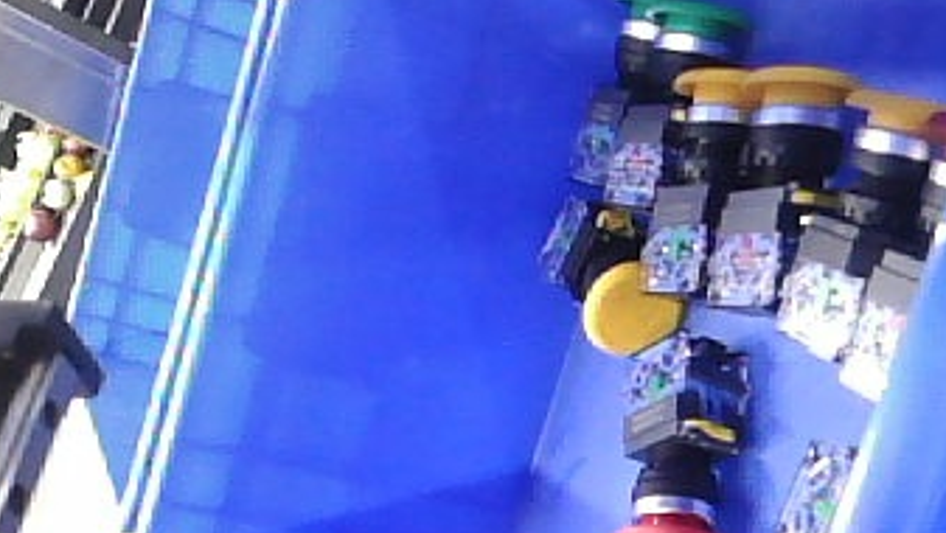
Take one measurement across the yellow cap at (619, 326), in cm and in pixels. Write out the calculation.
Actual span ≈ 2.7 cm
Edge pixels: (600, 350), (646, 293)
Span in pixels = √((646 - 600)² + (350 - 293)²) = 73 px
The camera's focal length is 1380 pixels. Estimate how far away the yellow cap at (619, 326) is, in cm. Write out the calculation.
Distance = focal length · actual span / span in pixels = 1380 · 2.7 / 73 = 51.0 cm
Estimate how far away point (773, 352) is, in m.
0.460
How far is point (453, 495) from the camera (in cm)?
60.3
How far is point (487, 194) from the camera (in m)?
0.579
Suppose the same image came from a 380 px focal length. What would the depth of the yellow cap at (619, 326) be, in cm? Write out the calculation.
Distance = focal length · actual span / span in pixels = 380 · 2.7 / 73 = 14.1 cm
